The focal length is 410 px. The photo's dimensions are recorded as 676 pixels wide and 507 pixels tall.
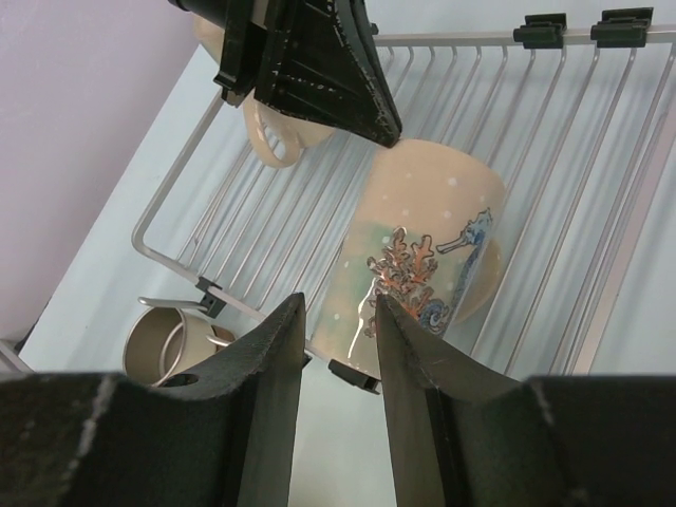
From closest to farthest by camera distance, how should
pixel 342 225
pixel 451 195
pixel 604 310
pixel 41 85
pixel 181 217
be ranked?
pixel 451 195
pixel 604 310
pixel 342 225
pixel 181 217
pixel 41 85

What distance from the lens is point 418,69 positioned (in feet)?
1.533

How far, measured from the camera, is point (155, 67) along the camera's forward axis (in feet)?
2.492

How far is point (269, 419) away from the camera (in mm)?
79

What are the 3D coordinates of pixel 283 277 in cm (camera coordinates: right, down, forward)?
(-6.2, 2.2, 43.4)

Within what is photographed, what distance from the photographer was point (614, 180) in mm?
316

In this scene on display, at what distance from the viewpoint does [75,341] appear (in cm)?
56.5

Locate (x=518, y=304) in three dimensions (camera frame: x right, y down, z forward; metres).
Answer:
(0.133, 0.037, 0.313)

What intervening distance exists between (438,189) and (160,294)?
0.410 m

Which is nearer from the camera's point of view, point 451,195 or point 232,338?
point 451,195

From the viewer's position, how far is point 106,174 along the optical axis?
73.3 cm

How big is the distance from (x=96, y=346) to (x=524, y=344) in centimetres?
51.8

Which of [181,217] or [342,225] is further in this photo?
[181,217]

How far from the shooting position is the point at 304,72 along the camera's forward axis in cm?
22.6

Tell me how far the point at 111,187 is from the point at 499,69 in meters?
0.670

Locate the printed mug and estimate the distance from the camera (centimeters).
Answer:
(423, 244), 23.8 centimeters

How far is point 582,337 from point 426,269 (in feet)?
0.442

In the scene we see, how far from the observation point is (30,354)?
0.603m
